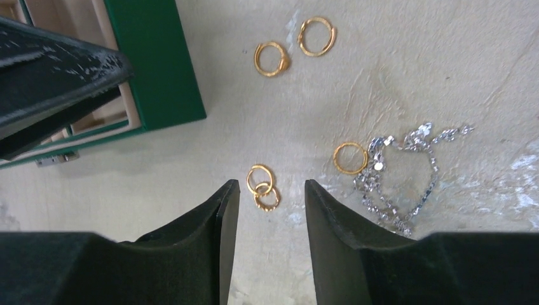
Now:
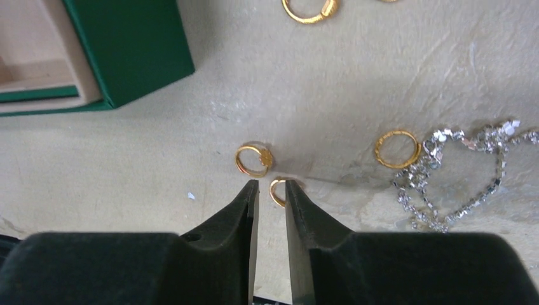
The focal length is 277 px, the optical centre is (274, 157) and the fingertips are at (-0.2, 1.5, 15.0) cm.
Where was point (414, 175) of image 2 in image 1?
[368, 178]
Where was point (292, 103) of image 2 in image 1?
[271, 132]
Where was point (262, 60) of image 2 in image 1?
[248, 104]
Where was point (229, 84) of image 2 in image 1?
[228, 123]
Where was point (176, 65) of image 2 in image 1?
[193, 109]
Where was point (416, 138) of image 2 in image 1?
[362, 147]
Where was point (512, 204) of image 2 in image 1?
[456, 197]
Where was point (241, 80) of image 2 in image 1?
[235, 119]
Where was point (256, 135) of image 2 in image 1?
[249, 158]
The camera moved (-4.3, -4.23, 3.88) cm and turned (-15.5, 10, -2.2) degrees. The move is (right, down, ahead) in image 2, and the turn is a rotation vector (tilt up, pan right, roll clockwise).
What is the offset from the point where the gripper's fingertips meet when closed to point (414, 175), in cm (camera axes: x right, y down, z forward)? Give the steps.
In image 1: (368, 178)
Lens distortion: small
With the camera's turn undone = (368, 178) rotated by (15.5, -10, 2.2) degrees = (318, 105)
Shift in x = 318 − 414 = -96 px
Pixels from centre = 318 − 274 = 44 px
Depth = (focal length × move right − pixels from centre × move ahead) / shift = (277 × (-4.3) − 44 × 3.88) / (-96) = (-1191.1 − 170.72) / (-96) = -1361.82 / (-96) = 14.2 cm
Right of the camera = (x − centre x) × depth / focal length = (414 − 274) × 14.2 / 277 = 7.2 cm
Down from the camera = (y − centre y) × depth / focal length = (175 − 157) × 14.2 / 277 = 0.9 cm
From the fingertips = (right, down, depth) − fingertips = (7.2, 0.9, 14.2) − (-0.2, 1.5, 15.0) = (7.4, -0.6, -0.8) cm
If I closed now, would that point be between the fingertips? no
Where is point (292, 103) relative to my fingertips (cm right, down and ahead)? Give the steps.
In image 1: (271, 132)
Lens distortion: small
With the camera's turn undone = (271, 132) rotated by (15.5, -10, 2.2) degrees = (223, 50)
Shift in x = 223 − 292 = -69 px
Pixels from centre = 223 − 274 = -51 px
Depth = (focal length × move right − pixels from centre × move ahead) / shift = (277 × (-4.3) − (-51) × 3.88) / (-69) = (-1191.1 − (-197.88)) / (-69) = -993.22 / (-69) = 14.4 cm
Right of the camera = (x − centre x) × depth / focal length = (292 − 274) × 14.4 / 277 = 0.9 cm
Down from the camera = (y − centre y) × depth / focal length = (103 − 157) × 14.4 / 277 = -2.8 cm
From the fingertips = (right, down, depth) − fingertips = (0.9, -2.8, 14.4) − (-0.2, 1.5, 15.0) = (1.1, -4.3, -0.6) cm
If I closed now, would that point be between the fingertips? no
